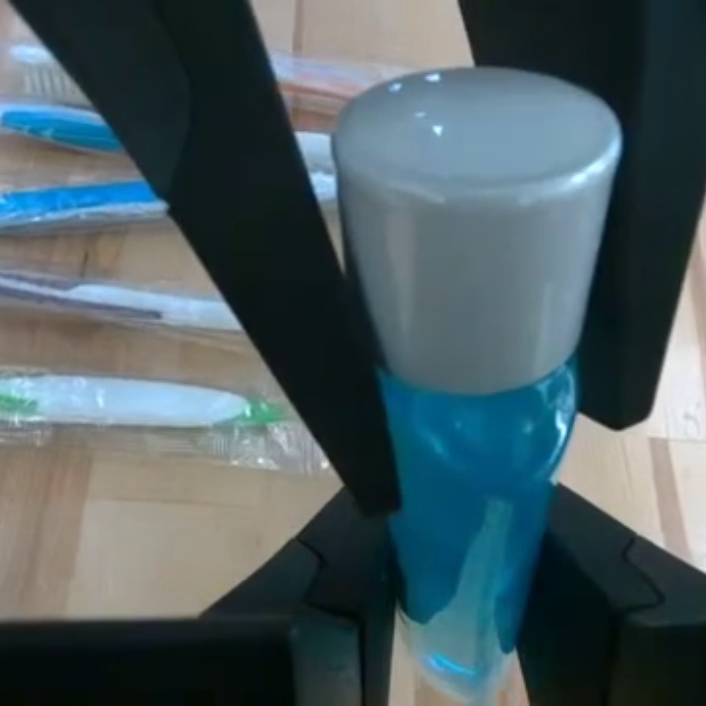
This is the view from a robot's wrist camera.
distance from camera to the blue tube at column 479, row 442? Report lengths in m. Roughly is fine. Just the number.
0.05
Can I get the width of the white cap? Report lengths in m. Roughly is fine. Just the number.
0.02
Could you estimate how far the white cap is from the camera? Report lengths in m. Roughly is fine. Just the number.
0.04
